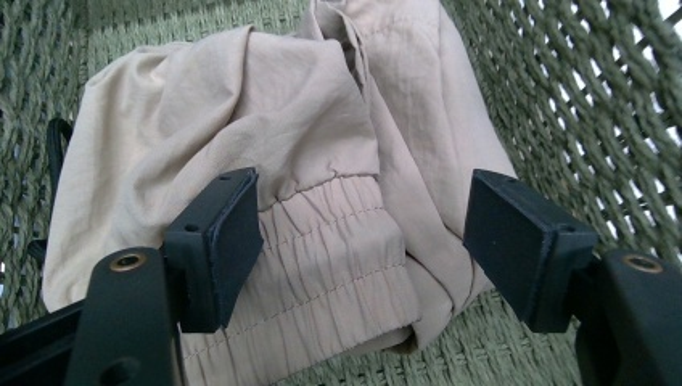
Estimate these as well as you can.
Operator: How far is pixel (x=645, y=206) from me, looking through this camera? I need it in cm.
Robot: 12.8
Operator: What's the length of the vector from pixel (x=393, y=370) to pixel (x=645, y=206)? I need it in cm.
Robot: 13.0
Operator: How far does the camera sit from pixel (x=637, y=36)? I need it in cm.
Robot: 11.8
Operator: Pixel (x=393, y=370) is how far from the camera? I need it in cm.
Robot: 17.5
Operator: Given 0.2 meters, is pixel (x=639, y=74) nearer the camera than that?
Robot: Yep.
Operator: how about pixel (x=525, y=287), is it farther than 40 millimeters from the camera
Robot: Yep.
